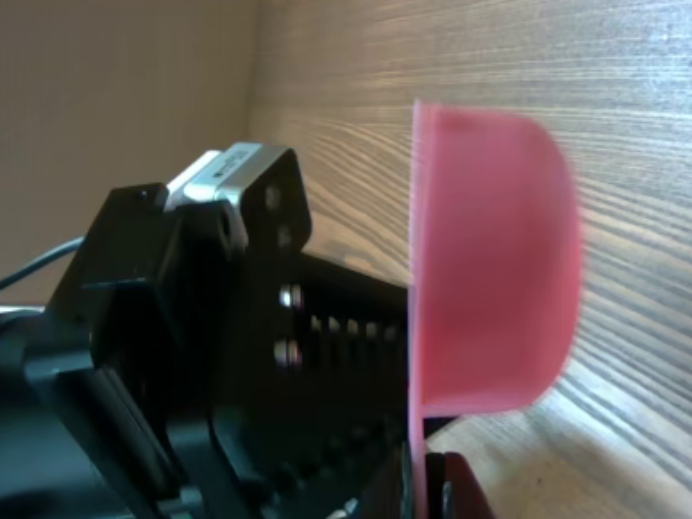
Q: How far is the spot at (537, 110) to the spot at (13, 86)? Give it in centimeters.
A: About 61.9 cm.
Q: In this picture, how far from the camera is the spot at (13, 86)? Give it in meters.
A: About 0.703 m.
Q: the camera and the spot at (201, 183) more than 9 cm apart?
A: Yes.
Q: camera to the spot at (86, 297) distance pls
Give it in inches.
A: About 4.9 in.
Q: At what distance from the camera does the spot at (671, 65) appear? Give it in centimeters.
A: About 24.8 cm.
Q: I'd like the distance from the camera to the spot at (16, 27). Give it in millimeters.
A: About 689 mm.
